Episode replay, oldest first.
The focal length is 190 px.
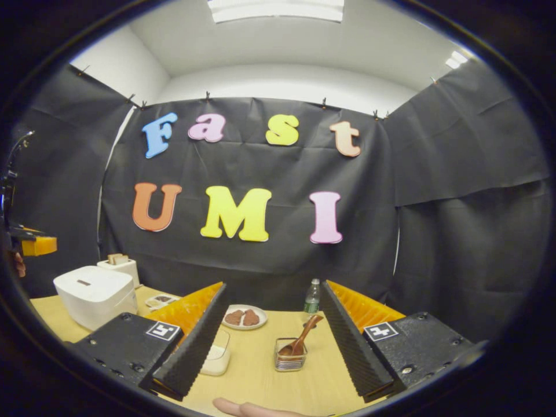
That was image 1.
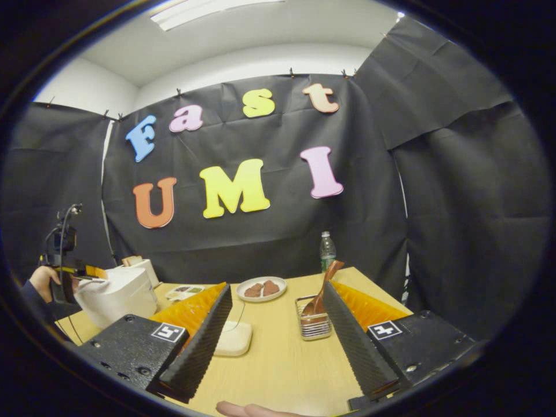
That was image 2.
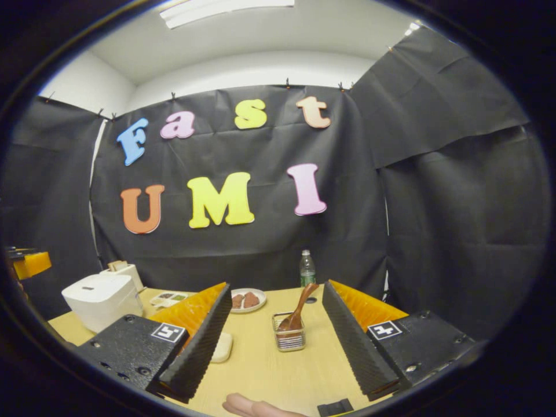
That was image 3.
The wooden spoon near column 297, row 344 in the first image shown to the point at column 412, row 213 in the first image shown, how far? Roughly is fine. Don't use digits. thirty-four inches
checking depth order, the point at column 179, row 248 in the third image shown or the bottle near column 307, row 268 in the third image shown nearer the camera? the bottle near column 307, row 268 in the third image shown
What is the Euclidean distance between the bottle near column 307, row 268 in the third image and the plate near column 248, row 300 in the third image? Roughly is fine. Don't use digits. eleven inches
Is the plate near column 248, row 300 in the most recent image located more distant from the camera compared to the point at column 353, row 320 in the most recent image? yes
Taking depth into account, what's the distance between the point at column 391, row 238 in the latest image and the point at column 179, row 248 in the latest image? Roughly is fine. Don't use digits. forty-five inches
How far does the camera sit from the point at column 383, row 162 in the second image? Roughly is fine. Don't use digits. thirty-four inches
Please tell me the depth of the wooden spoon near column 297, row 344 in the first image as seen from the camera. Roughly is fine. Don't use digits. fourteen inches
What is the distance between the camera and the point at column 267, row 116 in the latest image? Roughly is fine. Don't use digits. thirty-nine inches
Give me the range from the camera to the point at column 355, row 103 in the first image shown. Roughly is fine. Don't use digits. forty-six inches
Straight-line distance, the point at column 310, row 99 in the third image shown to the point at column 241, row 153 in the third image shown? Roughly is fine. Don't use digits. twenty-five inches
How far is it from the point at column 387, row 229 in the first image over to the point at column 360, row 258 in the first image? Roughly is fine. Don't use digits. nine inches
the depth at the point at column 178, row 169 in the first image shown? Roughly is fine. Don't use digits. thirty-seven inches
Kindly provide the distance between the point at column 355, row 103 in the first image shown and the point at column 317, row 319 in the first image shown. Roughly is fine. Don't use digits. sixty-three inches
